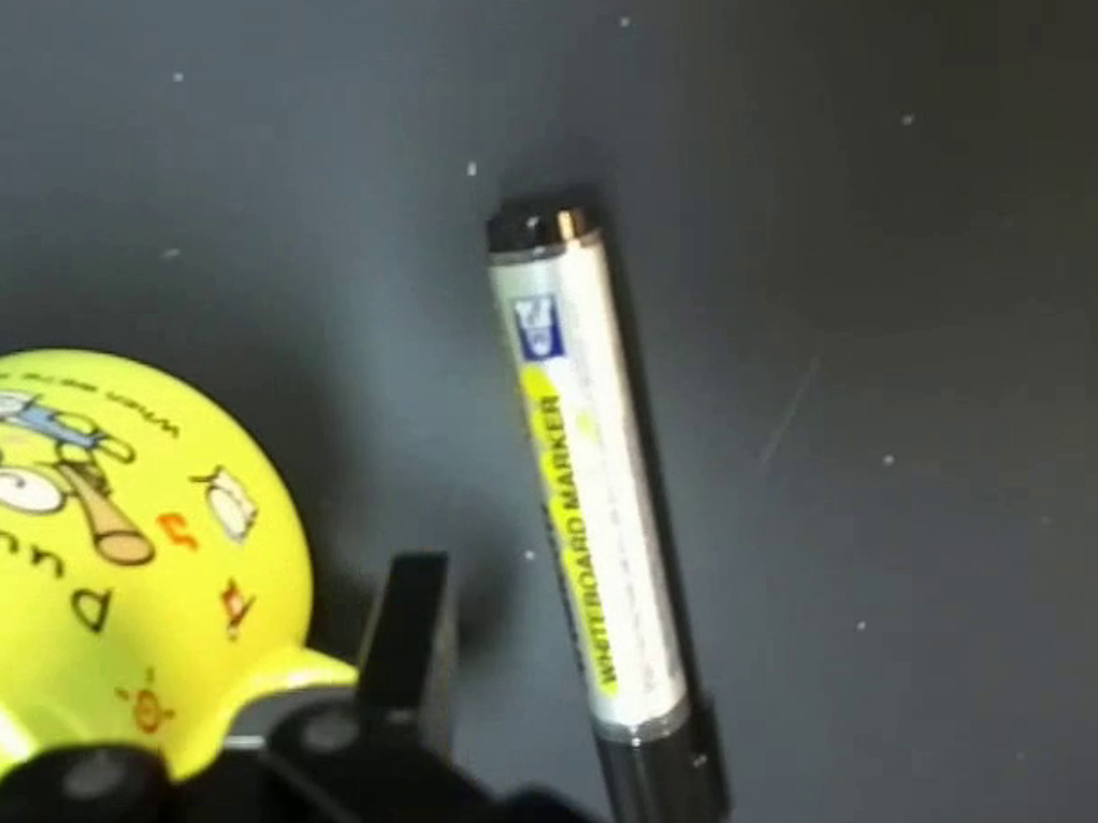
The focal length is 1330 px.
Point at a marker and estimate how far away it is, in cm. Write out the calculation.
Location: (593, 499)
Edge pixels: (553, 554), (667, 528)
Size in the image = √((667 − 553)² + (554 − 528)²) = 117 px
Physical size ≈ 2.0 cm
Depth = focal length × physical size / size in the image = 1330 × 2.0 / 117 = 22.7 cm
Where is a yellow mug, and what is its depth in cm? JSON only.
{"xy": [0, 608], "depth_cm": 16.7}
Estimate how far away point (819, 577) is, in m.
0.24
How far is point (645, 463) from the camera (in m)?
0.23
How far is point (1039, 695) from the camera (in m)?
0.24
